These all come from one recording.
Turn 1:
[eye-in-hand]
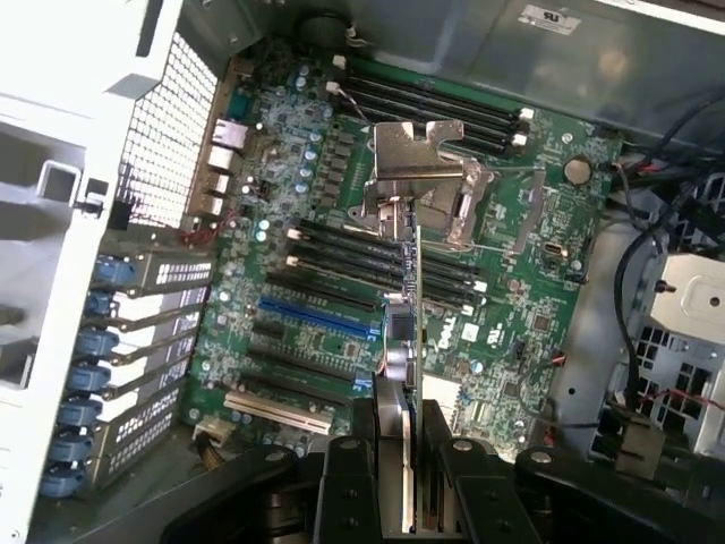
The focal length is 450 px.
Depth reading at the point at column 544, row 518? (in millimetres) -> 94
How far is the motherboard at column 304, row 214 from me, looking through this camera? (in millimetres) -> 354
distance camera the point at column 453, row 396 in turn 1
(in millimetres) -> 350
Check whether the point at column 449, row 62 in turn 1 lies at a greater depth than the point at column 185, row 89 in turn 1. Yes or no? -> Yes.
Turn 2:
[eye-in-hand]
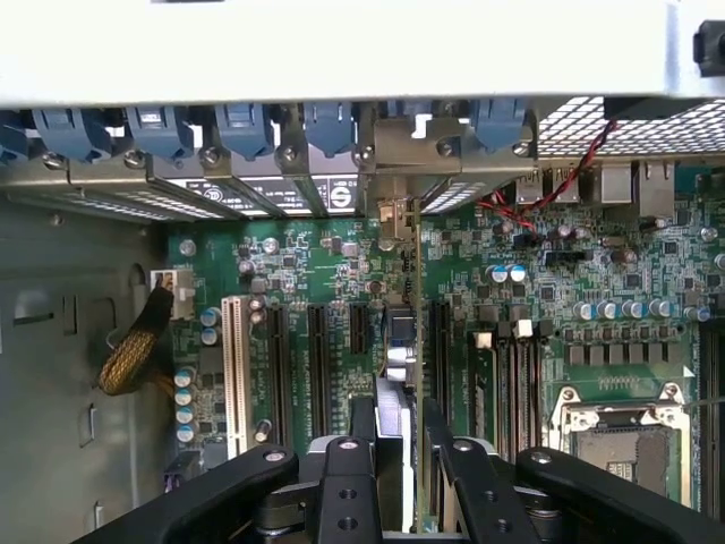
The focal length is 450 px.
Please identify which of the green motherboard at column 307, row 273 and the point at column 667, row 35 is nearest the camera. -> point at column 667, row 35
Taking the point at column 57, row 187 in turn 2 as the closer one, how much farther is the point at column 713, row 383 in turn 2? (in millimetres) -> 115
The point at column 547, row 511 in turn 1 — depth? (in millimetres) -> 94
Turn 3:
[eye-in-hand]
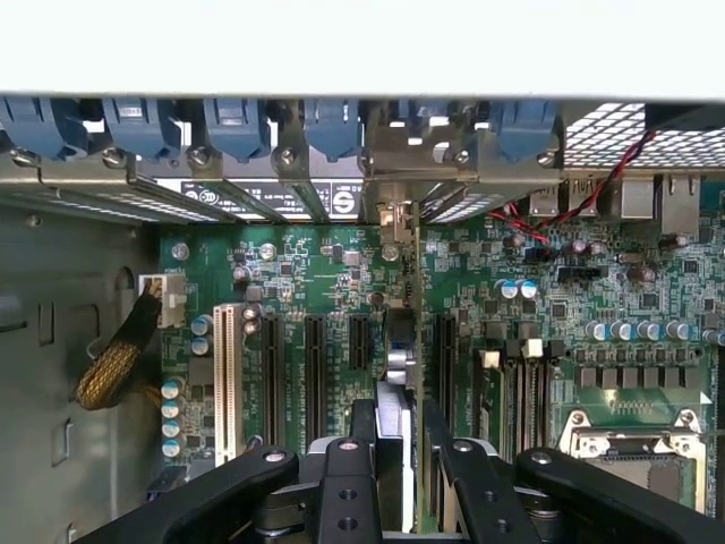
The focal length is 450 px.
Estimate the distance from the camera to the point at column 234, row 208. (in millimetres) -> 163
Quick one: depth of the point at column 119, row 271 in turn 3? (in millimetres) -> 191
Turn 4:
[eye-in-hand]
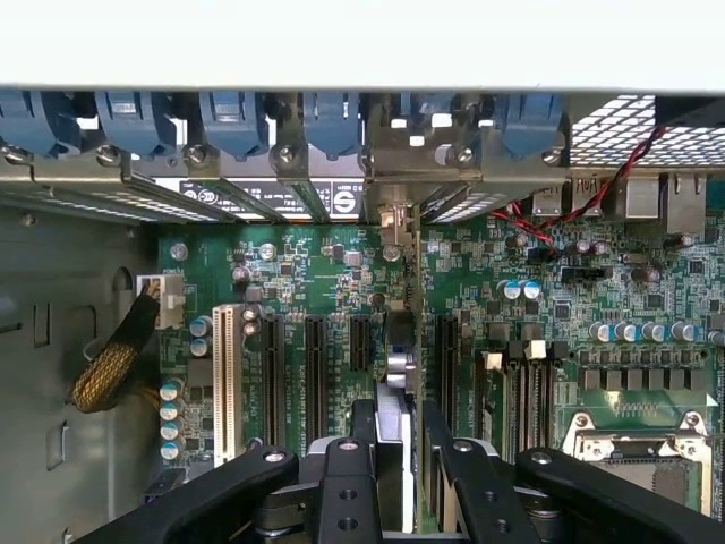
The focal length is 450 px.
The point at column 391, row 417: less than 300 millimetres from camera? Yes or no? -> Yes.
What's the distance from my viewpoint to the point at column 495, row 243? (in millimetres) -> 213
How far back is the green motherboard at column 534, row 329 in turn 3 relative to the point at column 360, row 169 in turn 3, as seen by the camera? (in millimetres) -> 111
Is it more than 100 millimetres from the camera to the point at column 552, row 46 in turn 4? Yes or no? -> No.
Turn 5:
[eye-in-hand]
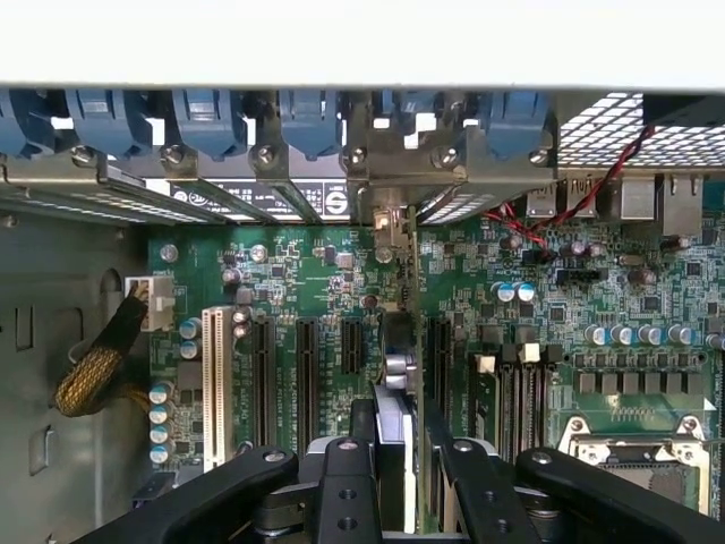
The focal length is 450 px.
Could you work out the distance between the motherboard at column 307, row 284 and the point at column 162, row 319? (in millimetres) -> 66
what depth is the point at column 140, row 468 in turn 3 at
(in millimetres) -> 204
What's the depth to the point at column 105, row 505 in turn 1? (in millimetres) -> 257
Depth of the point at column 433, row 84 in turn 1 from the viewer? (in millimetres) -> 346
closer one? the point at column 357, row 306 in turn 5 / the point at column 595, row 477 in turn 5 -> point at column 595, row 477 in turn 5
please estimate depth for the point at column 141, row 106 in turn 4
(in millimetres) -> 87
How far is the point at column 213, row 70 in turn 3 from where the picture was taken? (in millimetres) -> 62
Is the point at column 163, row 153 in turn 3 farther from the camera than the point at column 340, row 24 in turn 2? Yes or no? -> Yes.
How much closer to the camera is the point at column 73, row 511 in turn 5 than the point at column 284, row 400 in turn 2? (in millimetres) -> 62
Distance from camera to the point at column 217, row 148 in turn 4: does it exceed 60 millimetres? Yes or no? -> Yes.
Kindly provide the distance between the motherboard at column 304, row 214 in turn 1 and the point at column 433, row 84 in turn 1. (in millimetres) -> 143
